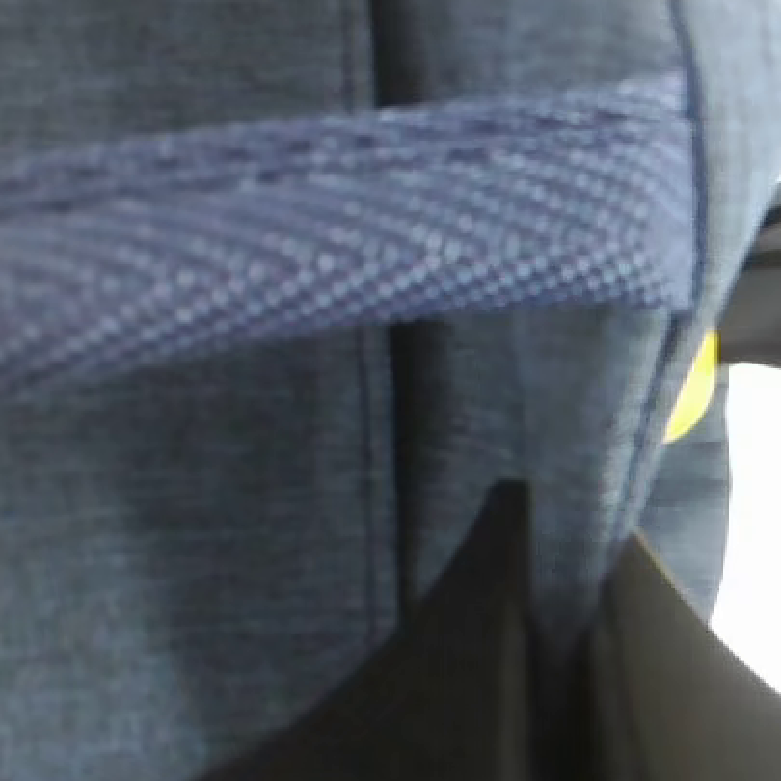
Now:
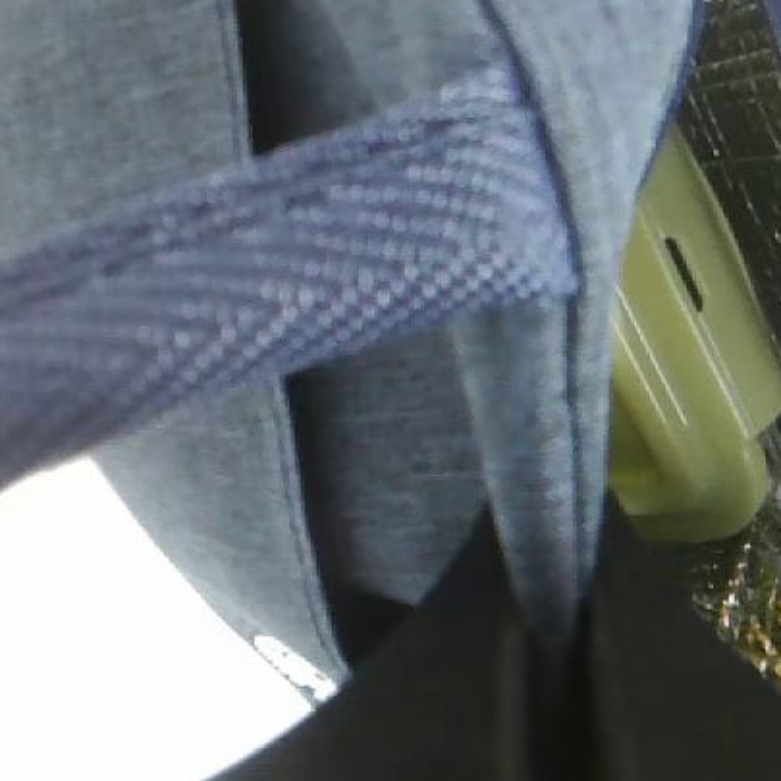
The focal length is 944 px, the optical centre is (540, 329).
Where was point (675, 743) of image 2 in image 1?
on the gripper
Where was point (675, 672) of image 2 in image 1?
on the gripper
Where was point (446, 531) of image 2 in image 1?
moved
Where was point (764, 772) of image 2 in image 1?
on the gripper
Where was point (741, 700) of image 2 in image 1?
on the gripper
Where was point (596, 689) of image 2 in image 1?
on the gripper
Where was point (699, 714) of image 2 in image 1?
on the gripper
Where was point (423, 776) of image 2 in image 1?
on the gripper
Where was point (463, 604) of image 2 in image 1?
on the gripper
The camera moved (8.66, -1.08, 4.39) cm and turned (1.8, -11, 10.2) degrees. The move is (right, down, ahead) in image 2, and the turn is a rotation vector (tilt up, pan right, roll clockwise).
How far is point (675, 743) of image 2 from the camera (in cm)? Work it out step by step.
Match in image 1: it moves with the camera, so can't triangulate
Depth by eye ~ 6.9 cm
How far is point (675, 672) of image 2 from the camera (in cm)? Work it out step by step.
Match in image 1: it moves with the camera, so can't triangulate
Depth by eye ~ 7.9 cm
